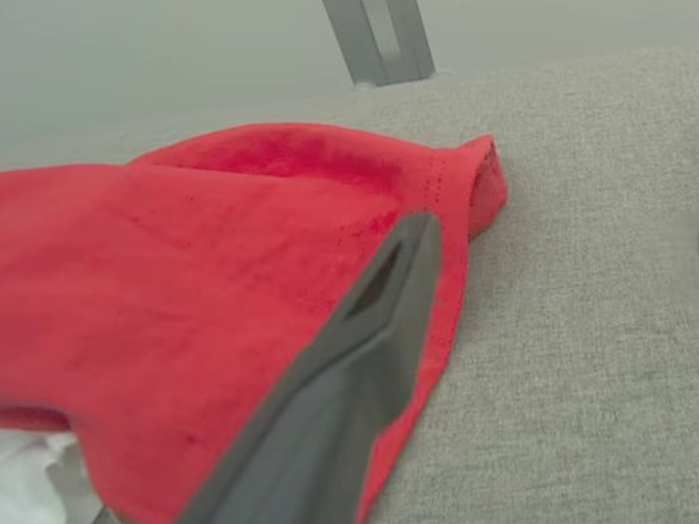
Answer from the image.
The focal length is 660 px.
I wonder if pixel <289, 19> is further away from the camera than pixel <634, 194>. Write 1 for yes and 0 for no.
1

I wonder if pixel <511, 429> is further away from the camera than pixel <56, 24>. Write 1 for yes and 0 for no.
0

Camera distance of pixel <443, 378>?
That's 22 centimeters.

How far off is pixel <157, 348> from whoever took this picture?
About 21 centimeters from the camera.

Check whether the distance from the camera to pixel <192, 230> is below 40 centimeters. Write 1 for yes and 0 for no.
1

